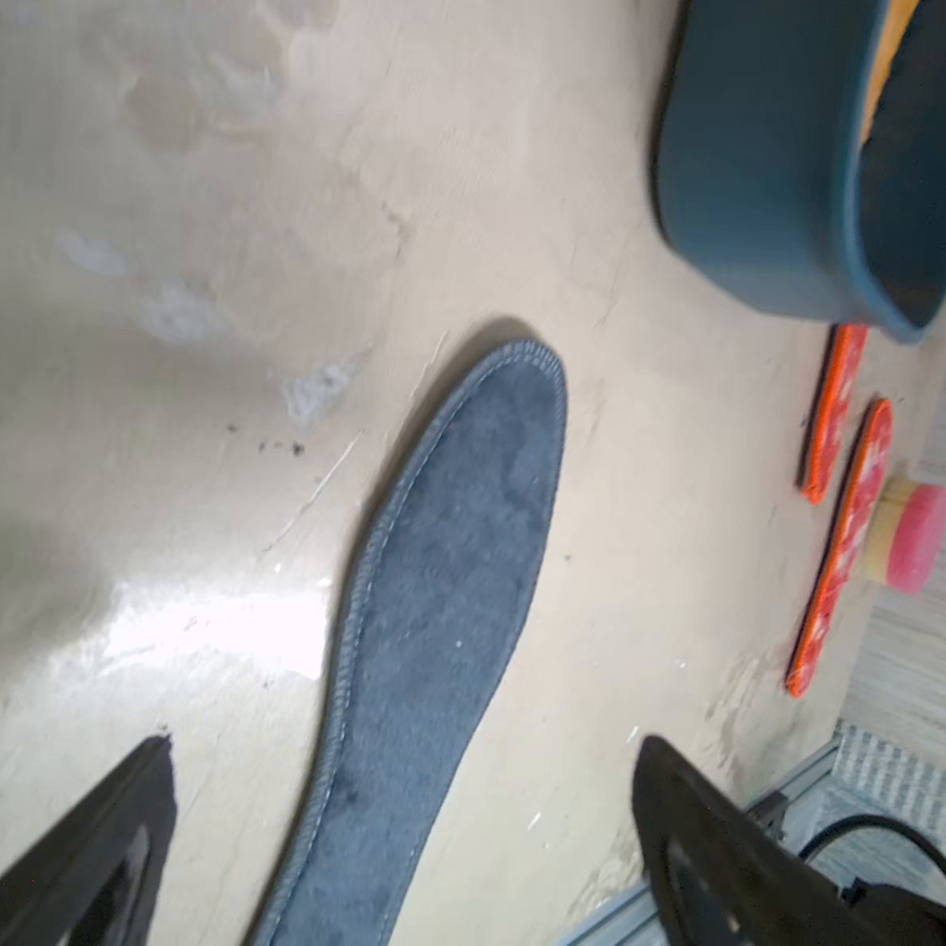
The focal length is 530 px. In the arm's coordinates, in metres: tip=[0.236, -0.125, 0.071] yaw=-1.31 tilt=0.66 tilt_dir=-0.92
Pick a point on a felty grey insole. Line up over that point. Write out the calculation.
Felty grey insole: pixel (450, 560)
Spot straight below the gripper: (279, 618)
Error right in the picture ≈ 0.057 m
Error up in the picture ≈ 0.003 m
Picture right, in the arm's axes = (cos(yaw), sin(yaw)) = (cos(-1.31), sin(-1.31)) = (0.258, -0.966)
Picture up, in the arm's axes = (-sin(yaw), cos(yaw)) = (0.966, 0.258)
Move = error right × picture right + error up × picture up = 0.057 × (0.258, -0.966) + 0.003 × (0.966, 0.258) = (0.018, -0.054) m
New position = tip + move = (0.236, -0.125) + (0.018, -0.054) = (0.254, -0.179) m
Distance to move = √(0.018² + (-0.054)²) = 0.057 m
Lined up before moving (within 0.02 m)? 0.057 ≥ 0.02, so no
